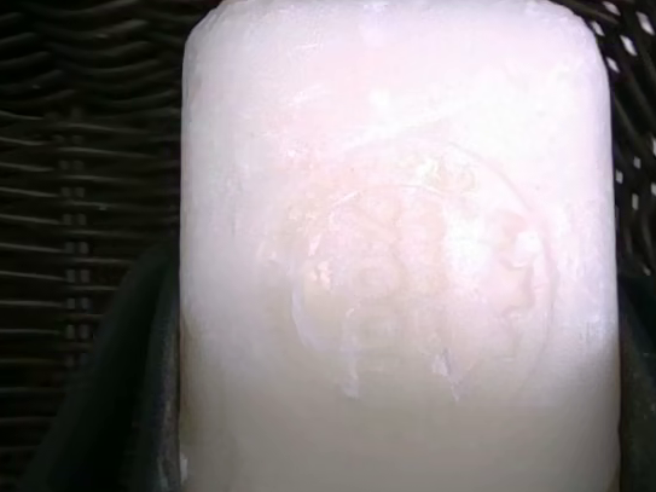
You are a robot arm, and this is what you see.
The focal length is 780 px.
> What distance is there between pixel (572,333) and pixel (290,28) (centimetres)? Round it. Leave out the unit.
6
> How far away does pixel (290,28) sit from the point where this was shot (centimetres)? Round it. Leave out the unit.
11
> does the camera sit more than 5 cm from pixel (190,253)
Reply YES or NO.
YES
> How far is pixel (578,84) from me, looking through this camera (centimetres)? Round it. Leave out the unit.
11
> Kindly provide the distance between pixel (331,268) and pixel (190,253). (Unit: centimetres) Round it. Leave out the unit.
2
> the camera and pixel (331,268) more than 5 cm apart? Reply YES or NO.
YES
